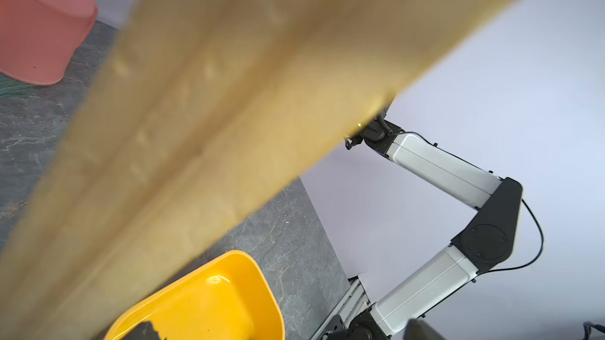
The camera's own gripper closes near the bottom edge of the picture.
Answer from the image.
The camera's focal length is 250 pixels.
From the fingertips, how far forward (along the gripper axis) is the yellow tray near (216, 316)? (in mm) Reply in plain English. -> In the gripper's forward direction, the gap from the tips to the yellow tray near (216, 316) measures 209 mm.
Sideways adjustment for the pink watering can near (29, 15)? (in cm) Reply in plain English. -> Seen from the wrist camera, the pink watering can near (29, 15) is offset from the fingertips by 27.9 cm left.
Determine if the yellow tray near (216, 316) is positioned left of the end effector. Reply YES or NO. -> YES.
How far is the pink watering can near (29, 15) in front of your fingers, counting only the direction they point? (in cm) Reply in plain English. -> Moving straight along its axis, the tool tip reaches the level of the pink watering can near (29, 15) after 27.7 cm.
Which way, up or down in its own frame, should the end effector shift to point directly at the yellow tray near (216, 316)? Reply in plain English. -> In the gripper's frame, the vertical direction toward the yellow tray near (216, 316) is down.
